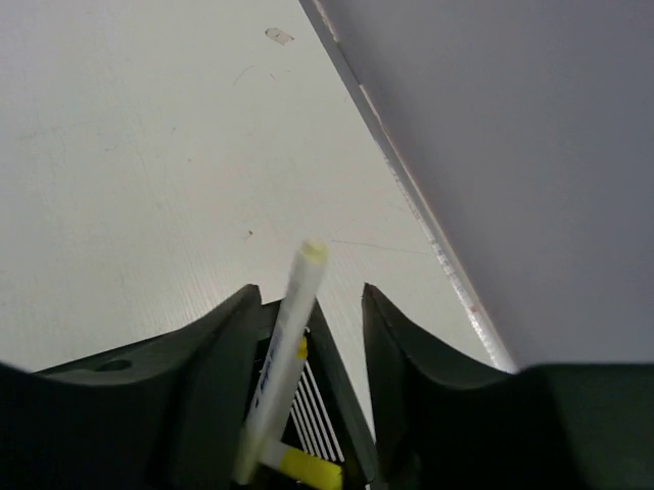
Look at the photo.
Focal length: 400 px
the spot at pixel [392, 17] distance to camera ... 0.428m.
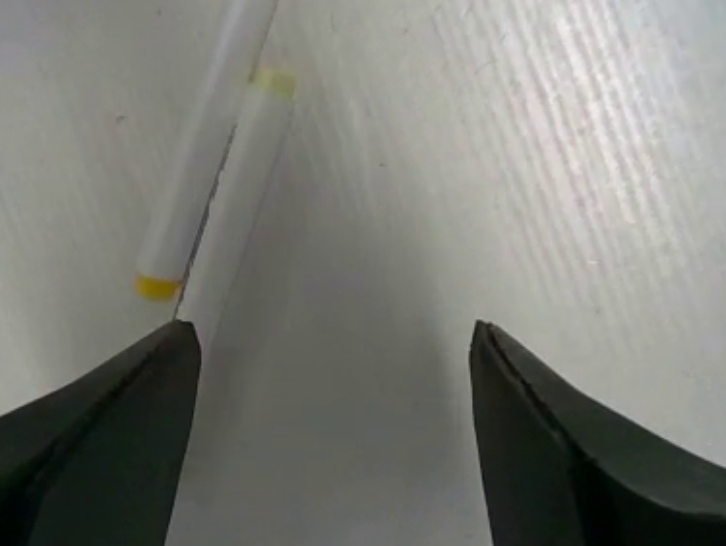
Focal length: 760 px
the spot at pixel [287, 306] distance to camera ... 0.207m.
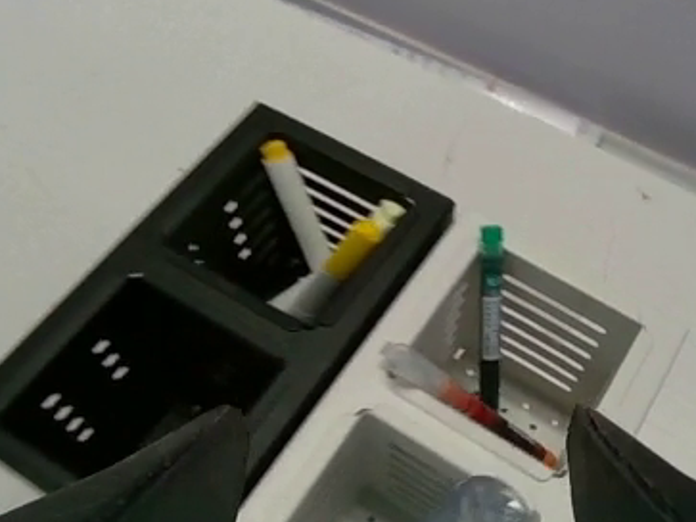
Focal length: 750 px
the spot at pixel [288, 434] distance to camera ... 0.276m.
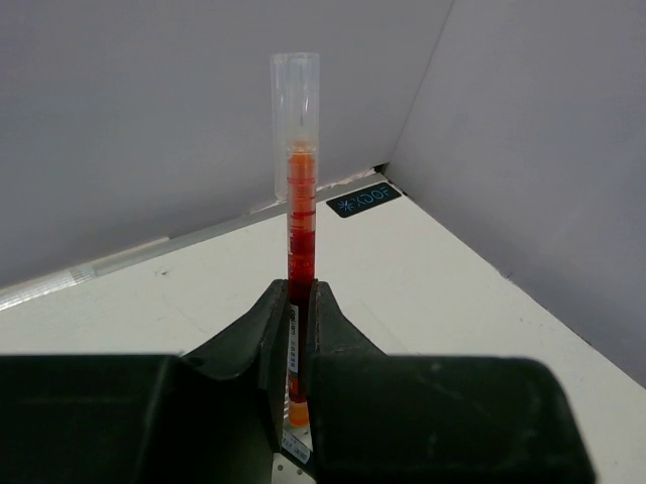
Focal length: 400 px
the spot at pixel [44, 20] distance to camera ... 0.237m.
